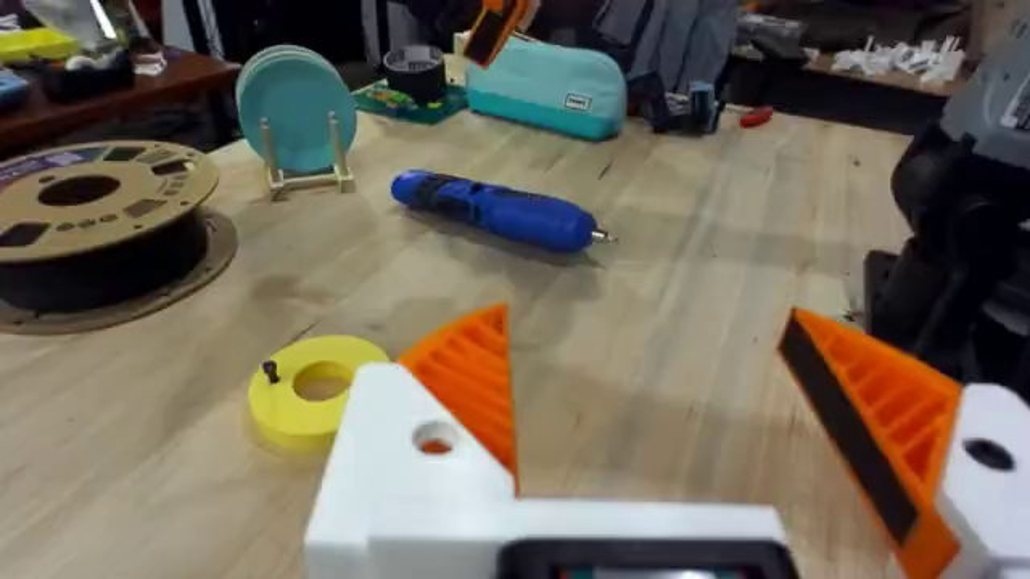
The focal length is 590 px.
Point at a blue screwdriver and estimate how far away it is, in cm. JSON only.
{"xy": [544, 222], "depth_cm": 51.2}
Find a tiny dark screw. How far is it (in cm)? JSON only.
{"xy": [269, 367], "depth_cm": 36.7}
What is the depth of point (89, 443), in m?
0.346
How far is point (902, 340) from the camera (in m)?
0.429
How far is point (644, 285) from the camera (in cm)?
49.9
